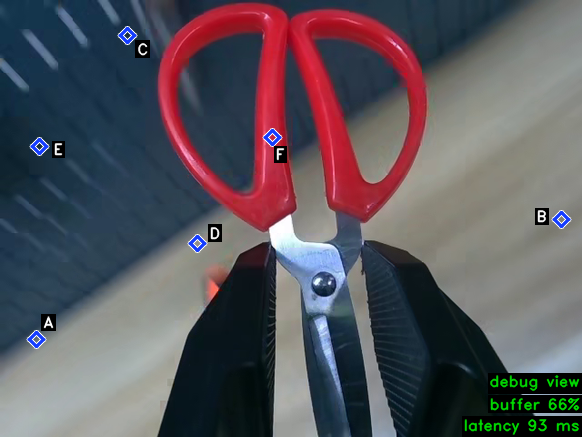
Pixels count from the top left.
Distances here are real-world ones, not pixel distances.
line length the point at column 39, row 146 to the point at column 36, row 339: 0.236 m
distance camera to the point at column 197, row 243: 0.348 m
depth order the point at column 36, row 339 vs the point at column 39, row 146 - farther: the point at column 36, row 339
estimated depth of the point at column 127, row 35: 0.230 m
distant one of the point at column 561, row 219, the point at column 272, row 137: the point at column 561, row 219
